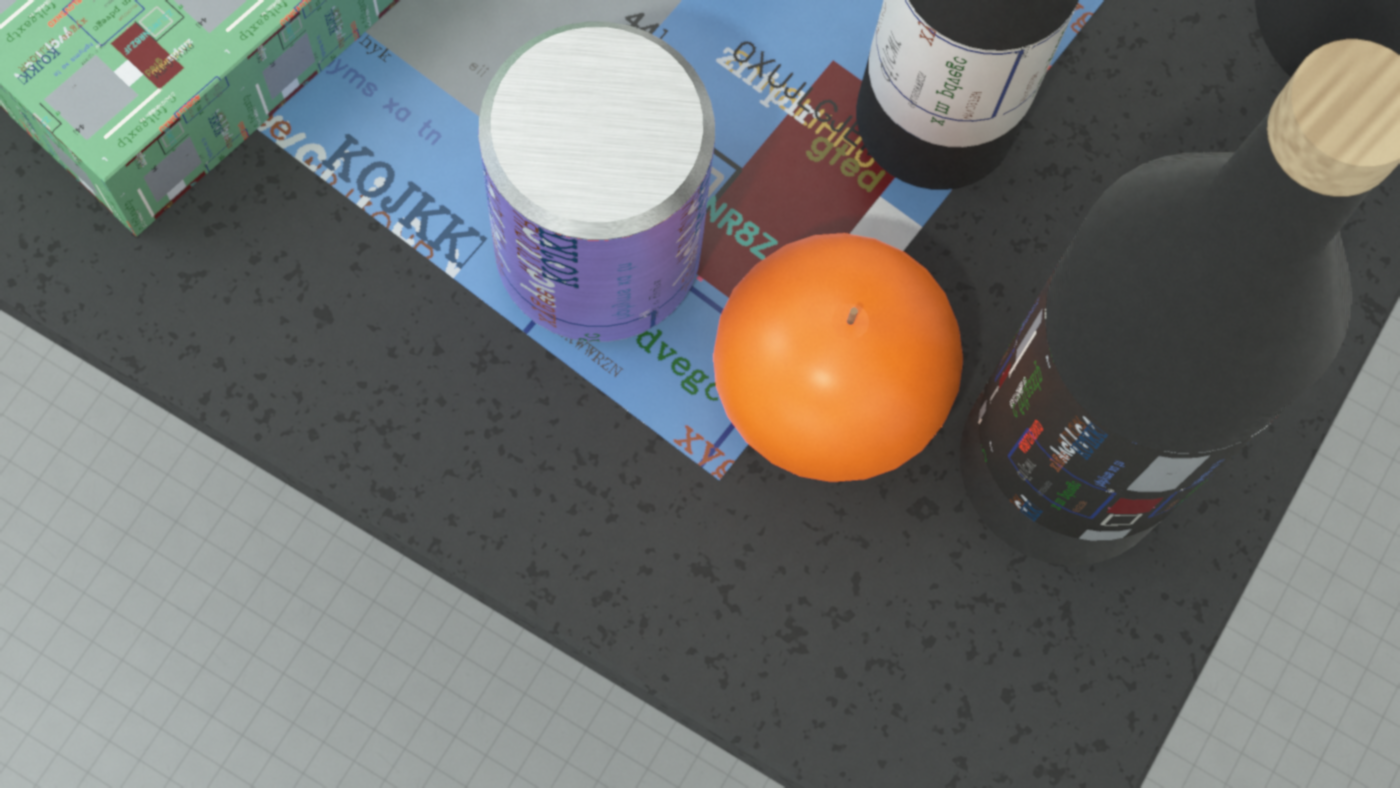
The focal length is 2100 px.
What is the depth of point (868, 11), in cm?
79.0
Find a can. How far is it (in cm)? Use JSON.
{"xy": [597, 178], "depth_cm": 64.7}
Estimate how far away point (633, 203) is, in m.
0.646
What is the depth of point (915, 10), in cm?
66.3
